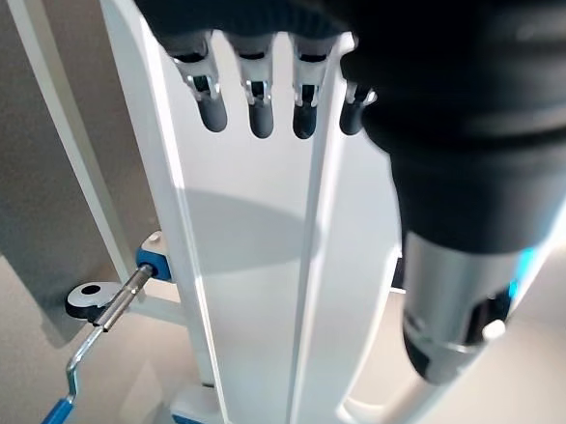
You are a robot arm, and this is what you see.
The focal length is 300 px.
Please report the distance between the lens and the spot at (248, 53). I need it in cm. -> around 13.2 centimeters
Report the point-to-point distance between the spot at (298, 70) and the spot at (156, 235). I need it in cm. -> around 36.3 centimeters
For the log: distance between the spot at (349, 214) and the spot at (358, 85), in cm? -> around 19.4 centimeters
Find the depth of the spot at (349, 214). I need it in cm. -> around 25.3 centimeters
